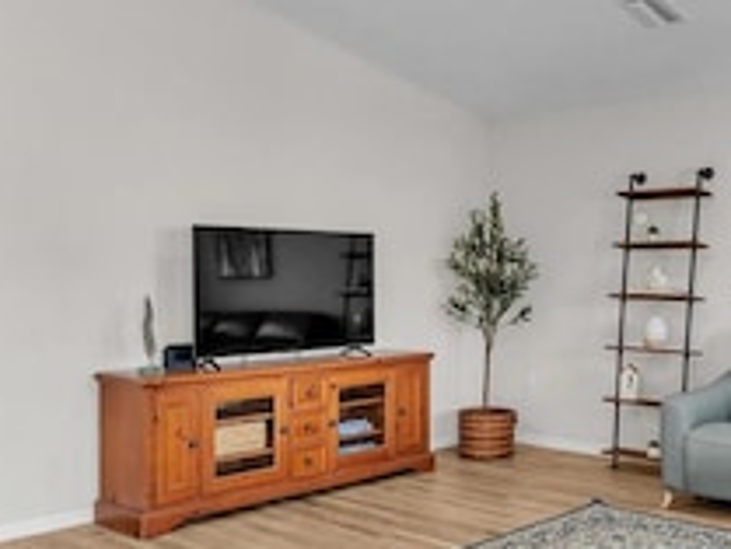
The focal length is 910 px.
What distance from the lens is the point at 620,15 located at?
433 cm

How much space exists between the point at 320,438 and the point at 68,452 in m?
1.12

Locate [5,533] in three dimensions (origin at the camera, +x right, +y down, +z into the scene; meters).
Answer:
(-1.41, 1.07, 4.20)

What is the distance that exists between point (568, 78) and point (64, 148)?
2.70 m

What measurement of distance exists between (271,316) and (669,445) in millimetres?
2116

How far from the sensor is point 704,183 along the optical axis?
16.5ft

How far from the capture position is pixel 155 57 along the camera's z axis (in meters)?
4.65

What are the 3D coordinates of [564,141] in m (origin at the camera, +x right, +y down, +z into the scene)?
(1.32, -0.86, 5.78)

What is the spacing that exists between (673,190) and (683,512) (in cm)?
191

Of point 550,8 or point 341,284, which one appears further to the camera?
point 341,284

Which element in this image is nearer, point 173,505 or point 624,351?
point 173,505

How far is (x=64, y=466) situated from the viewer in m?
4.40

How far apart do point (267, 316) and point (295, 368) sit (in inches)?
13.6

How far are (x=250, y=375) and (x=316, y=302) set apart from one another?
74 cm

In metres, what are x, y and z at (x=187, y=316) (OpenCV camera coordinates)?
(-0.81, 0.21, 4.79)

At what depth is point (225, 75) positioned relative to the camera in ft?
16.1

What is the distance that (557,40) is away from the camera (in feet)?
15.6

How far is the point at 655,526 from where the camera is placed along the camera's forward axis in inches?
153

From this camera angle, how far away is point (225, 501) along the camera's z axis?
4378 millimetres

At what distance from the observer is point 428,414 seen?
17.6 ft

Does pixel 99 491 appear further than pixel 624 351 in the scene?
No
